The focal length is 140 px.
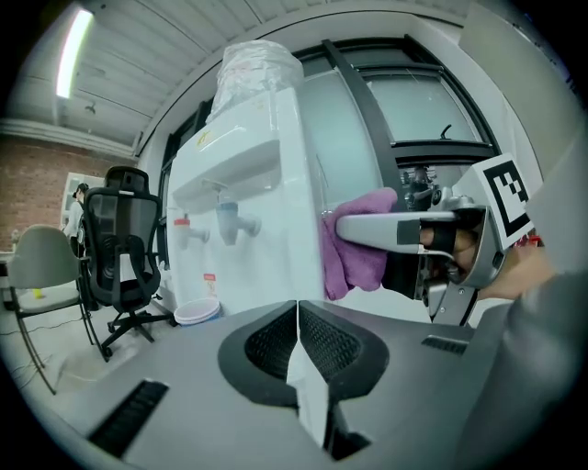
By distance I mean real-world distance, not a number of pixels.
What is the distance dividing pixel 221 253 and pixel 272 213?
0.355ft

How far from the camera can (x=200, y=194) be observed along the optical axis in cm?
21.7

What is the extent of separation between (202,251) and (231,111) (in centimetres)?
23.6

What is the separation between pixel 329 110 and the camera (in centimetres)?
75.8

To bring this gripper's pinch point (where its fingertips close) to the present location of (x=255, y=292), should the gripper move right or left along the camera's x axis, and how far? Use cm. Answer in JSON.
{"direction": "left", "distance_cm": 6.3}

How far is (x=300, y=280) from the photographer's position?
0.128m

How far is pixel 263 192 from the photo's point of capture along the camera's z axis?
17.5 centimetres

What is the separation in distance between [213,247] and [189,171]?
13.4 cm

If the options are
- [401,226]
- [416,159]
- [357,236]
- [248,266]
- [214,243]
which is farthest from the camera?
[416,159]

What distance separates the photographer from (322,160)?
0.791m

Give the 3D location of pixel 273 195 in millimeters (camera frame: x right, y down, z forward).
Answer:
(-28, -49, 170)

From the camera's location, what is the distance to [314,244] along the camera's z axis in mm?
125

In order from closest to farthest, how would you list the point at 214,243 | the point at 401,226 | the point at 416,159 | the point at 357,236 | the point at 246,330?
the point at 246,330 < the point at 401,226 < the point at 357,236 < the point at 214,243 < the point at 416,159

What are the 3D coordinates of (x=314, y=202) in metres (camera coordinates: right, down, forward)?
(0.018, -0.031, 0.130)

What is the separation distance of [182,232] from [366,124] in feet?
3.188

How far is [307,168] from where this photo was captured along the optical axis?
0.128m

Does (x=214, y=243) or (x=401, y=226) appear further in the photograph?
(x=214, y=243)

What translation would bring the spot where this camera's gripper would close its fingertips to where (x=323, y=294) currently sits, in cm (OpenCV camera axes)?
(1.9, 0.4, 1.6)

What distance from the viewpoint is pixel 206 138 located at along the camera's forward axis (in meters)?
0.172

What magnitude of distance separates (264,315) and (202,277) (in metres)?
0.201

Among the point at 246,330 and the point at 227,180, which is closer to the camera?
the point at 246,330

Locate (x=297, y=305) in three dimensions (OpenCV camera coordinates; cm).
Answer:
(0.1, 5.6, 10.3)

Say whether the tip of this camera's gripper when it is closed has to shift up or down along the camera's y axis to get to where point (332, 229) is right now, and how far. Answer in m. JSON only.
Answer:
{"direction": "up", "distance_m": 0.058}

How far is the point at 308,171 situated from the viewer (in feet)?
0.422

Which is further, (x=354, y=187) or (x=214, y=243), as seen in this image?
(x=354, y=187)

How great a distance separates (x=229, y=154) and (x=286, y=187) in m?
0.095

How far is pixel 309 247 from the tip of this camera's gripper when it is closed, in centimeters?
4.5
